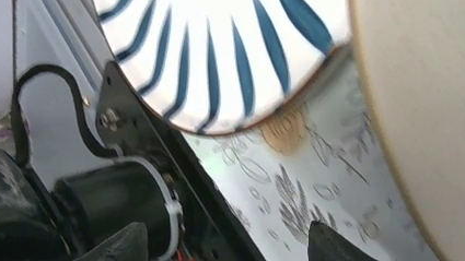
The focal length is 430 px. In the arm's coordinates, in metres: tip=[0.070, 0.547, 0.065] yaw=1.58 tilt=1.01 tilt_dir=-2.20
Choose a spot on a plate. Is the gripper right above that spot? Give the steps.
Plate: at (220, 7)
Spot straight below the gripper: (314, 203)
Offset right in the picture ≈ -0.053 m
Offset up in the picture ≈ 0.075 m
Picture right, in the arm's axes = (cos(yaw), sin(yaw)) = (cos(1.58), sin(1.58)) = (-0.009, 1.000)
Picture up, in the arm's axes = (-sin(yaw), cos(yaw)) = (-1.000, -0.009)
Move = offset right × picture right + offset up × picture up = -0.053 × (-0.009, 1.000) + 0.075 × (-1.000, -0.009) = (-0.075, -0.054) m
Goal = tip + move = (0.070, 0.547) + (-0.075, -0.054) = (-0.005, 0.493) m
Length of the move = √((-0.075)² + (-0.054)²) = 0.092 m
Lined up (within 0.02 m)? 0.092 ≥ 0.02, so no
